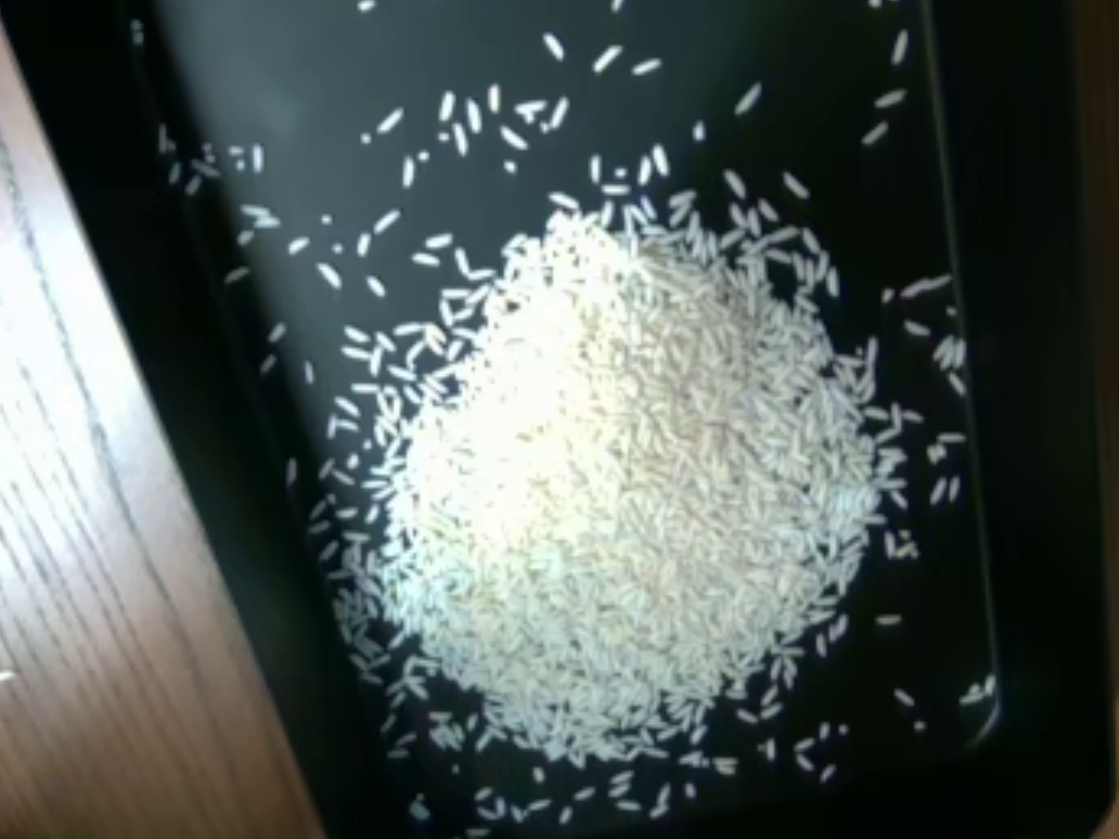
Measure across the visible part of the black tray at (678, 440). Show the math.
Real size ~ 21.3 cm
Edges: (182, 470), (1092, 415)
Size in pixels = sqrt((1092 - 182)**2 + (470 - 415)**2) = 912 px
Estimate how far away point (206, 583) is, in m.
0.28
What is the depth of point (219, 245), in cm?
24.2
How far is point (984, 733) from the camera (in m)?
0.29
